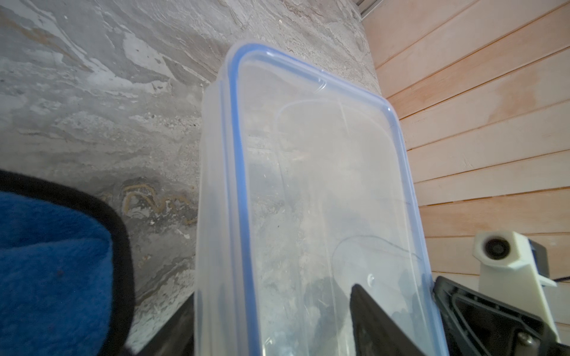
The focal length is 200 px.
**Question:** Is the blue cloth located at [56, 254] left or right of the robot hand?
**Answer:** left

